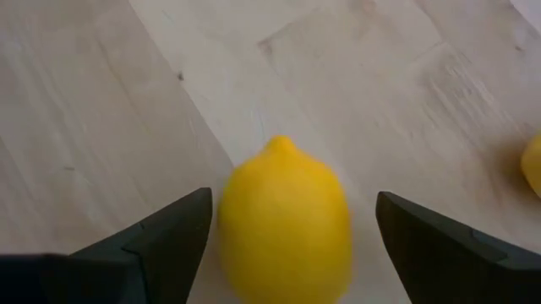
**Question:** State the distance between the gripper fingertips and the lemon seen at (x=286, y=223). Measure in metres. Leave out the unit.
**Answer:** 0.017

